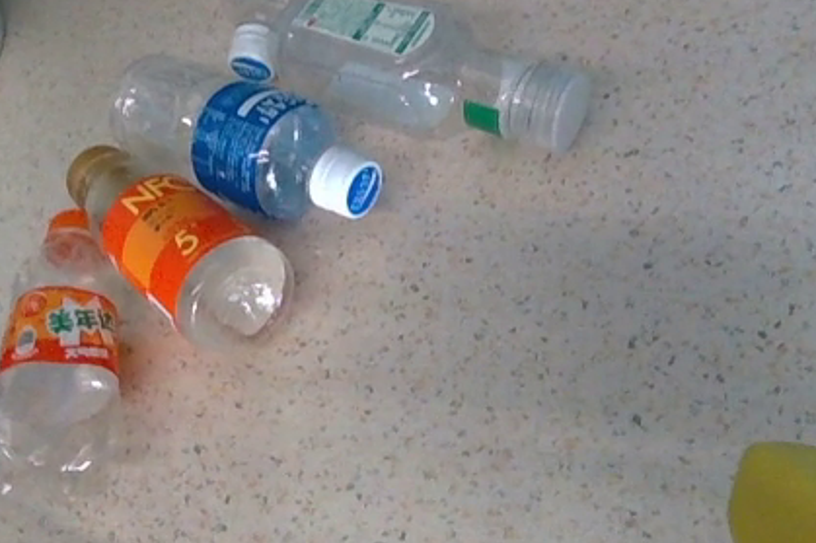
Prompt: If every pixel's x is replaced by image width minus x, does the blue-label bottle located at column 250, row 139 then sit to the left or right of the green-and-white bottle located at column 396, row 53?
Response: right

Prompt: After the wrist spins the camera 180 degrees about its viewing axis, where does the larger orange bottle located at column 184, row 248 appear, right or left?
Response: right

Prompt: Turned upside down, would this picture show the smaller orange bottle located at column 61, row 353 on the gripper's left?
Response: no

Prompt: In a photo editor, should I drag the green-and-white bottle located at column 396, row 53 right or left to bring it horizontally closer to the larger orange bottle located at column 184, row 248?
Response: left

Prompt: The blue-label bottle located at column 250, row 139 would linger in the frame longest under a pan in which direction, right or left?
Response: left

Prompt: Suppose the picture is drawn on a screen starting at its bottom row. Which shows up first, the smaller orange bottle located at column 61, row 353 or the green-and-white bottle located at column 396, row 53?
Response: the smaller orange bottle

